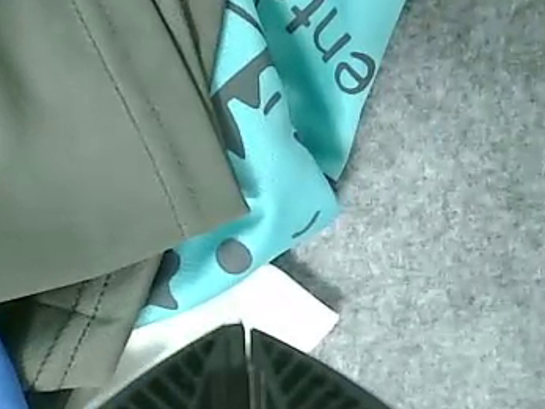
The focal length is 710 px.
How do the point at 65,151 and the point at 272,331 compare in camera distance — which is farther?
the point at 272,331

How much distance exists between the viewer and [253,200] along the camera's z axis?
19.0 centimetres

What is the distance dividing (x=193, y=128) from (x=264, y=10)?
0.050m

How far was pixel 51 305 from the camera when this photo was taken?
196 millimetres

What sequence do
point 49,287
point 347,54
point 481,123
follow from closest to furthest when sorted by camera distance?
1. point 49,287
2. point 347,54
3. point 481,123

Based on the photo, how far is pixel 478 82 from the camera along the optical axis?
0.737 feet

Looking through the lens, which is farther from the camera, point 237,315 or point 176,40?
point 237,315

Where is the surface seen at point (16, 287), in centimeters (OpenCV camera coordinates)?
(-6.3, 2.0, 17.5)

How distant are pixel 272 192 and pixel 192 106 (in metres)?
0.031

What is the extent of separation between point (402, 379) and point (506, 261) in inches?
2.11

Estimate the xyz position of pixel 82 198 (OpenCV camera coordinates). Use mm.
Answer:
(-49, -1, 183)

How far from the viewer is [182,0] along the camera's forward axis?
0.185 m

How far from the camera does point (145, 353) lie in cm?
20.1

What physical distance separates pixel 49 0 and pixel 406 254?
0.435ft

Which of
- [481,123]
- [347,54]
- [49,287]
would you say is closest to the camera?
[49,287]

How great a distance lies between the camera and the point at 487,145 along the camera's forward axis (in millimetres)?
227

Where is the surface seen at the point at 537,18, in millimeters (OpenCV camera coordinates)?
(82, -57, 219)

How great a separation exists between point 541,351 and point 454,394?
0.033 metres

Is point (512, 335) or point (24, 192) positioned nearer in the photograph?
point (24, 192)

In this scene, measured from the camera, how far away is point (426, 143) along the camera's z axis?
22.9 cm

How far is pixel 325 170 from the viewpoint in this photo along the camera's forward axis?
0.725 ft

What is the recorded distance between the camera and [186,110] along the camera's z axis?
0.182m

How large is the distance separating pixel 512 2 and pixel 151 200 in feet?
0.415
